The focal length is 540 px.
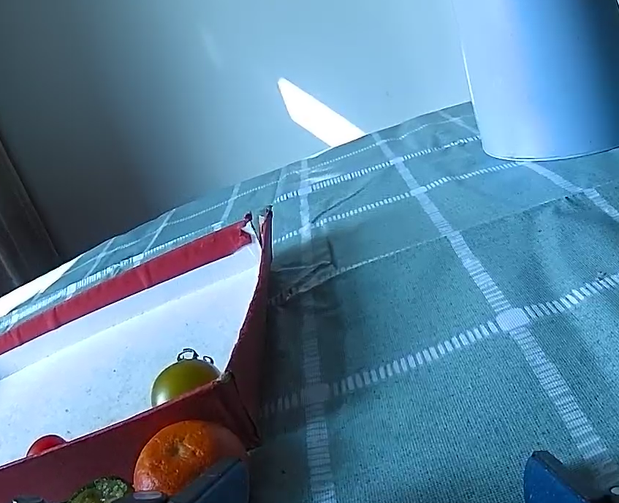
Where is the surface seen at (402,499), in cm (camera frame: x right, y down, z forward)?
(2.8, 7.7, 15.6)

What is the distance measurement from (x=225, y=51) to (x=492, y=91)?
0.801 meters

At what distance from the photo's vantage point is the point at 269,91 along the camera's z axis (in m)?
1.092

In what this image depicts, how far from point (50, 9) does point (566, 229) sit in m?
1.276

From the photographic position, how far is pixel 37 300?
57.6 centimetres

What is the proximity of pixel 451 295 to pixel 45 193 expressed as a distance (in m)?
1.318

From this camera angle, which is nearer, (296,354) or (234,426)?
(234,426)

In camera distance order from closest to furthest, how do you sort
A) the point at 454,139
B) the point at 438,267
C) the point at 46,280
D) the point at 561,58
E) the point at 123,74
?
the point at 438,267
the point at 561,58
the point at 454,139
the point at 46,280
the point at 123,74

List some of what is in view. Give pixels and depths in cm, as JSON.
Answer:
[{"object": "blue kettle", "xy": [539, 16], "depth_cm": 34.2}]

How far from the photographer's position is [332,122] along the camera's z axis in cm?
108.9

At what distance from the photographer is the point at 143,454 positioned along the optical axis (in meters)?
0.180

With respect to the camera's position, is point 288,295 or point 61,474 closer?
point 61,474

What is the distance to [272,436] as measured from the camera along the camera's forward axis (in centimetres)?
20.9

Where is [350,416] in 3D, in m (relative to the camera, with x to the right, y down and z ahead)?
(0.015, 0.063, 0.204)

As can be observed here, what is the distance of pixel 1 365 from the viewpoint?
39.5 centimetres

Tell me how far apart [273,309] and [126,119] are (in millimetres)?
1025

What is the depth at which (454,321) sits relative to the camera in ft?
0.764

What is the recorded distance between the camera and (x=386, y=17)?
967mm
